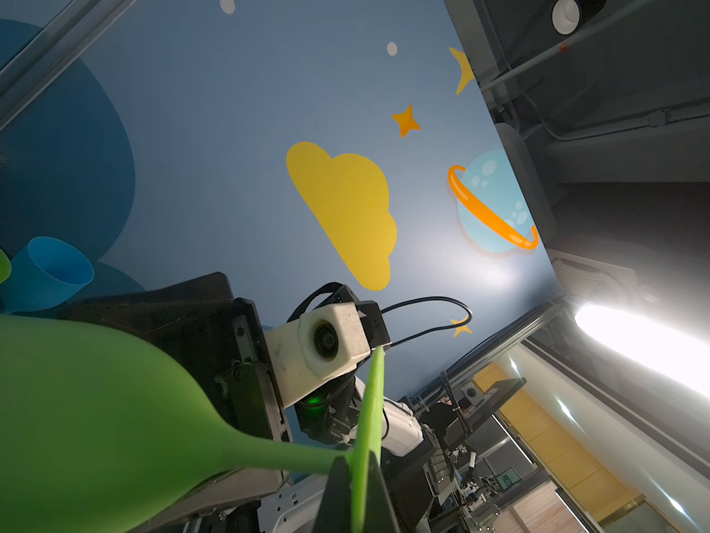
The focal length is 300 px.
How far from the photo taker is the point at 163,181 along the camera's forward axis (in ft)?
2.029

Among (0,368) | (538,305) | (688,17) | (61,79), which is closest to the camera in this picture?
(0,368)

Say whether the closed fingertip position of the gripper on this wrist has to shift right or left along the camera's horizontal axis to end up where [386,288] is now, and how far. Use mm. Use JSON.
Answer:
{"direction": "right", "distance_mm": 81}

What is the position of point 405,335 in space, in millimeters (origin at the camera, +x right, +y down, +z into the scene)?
(135, 178, 787)

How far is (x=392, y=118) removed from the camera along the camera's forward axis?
0.661 metres

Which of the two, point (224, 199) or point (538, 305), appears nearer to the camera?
point (224, 199)

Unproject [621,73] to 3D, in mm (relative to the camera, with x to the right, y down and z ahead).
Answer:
(1987, -1322, 2411)

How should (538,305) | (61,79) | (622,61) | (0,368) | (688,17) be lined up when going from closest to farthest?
1. (0,368)
2. (61,79)
3. (538,305)
4. (688,17)
5. (622,61)

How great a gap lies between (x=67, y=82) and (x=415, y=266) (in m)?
0.750

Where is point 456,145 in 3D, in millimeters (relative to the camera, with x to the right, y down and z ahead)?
(226, -246, 696)

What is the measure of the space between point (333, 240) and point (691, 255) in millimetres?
2667

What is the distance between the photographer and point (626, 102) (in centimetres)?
242.1

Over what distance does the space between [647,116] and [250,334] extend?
288.2cm

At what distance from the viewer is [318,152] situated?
0.653 meters

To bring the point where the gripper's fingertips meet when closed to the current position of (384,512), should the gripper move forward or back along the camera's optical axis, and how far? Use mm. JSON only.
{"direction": "back", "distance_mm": 24}

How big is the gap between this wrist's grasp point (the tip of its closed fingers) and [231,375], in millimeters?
115

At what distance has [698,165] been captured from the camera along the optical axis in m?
1.759

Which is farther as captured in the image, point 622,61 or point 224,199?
point 622,61

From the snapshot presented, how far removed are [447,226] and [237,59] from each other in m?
0.540

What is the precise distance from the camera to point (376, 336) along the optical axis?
16.9 centimetres

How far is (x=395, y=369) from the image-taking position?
80.1 cm

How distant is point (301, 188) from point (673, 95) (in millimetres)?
2809

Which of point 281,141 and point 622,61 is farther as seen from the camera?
point 622,61

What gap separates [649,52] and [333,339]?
10.327ft

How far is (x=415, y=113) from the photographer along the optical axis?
2.188 feet

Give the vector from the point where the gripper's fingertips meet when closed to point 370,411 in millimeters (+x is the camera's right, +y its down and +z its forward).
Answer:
(7, -11, 14)

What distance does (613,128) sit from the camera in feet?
7.328
